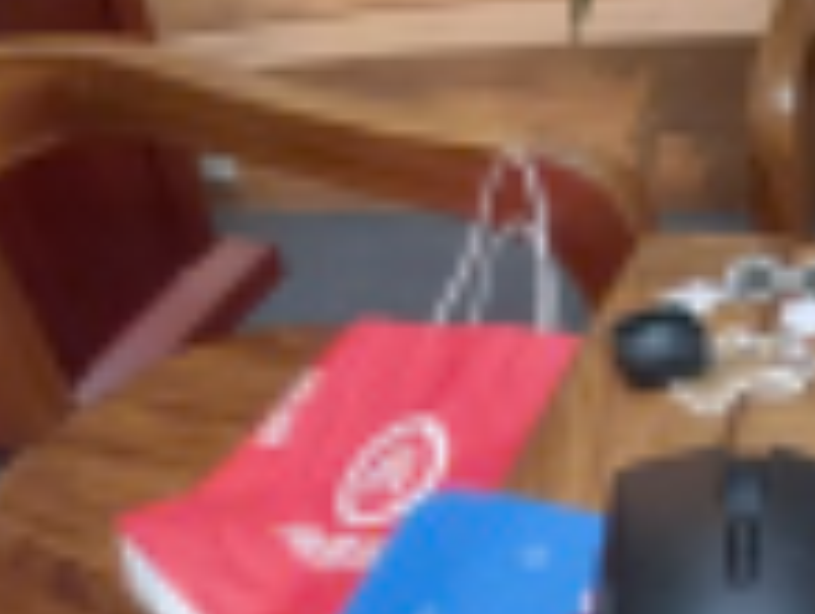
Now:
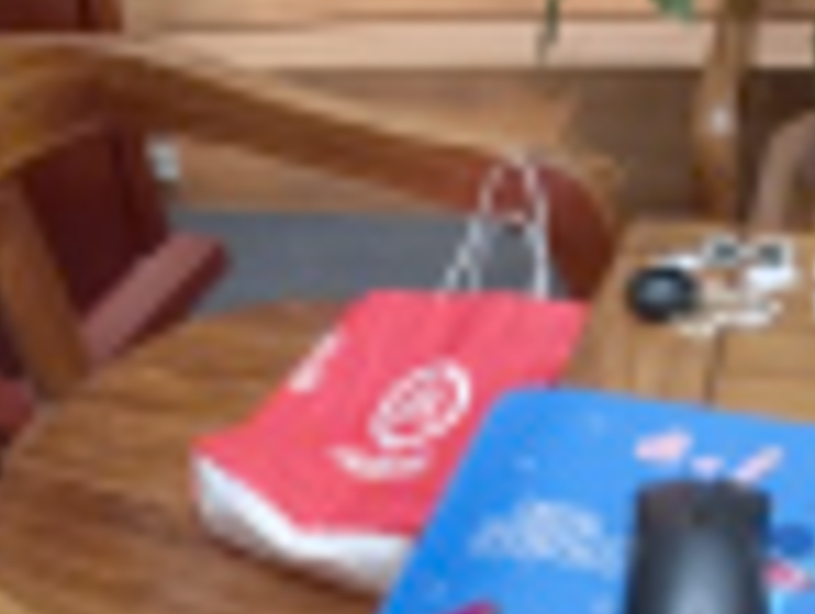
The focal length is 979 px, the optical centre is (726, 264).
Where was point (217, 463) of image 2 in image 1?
[139, 547]
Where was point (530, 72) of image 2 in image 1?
[583, 50]
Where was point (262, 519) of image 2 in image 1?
out of view
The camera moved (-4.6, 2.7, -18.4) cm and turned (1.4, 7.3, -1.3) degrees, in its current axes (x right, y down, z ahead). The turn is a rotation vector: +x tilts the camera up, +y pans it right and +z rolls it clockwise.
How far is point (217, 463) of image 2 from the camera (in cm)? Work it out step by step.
Same point in image 1: (139, 547)
Lens distortion: too large to triangulate
Depth ≈ 61.2 cm
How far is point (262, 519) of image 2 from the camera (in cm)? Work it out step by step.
Same point in image 1: out of view, so can't triangulate
Depth ≈ 58.2 cm
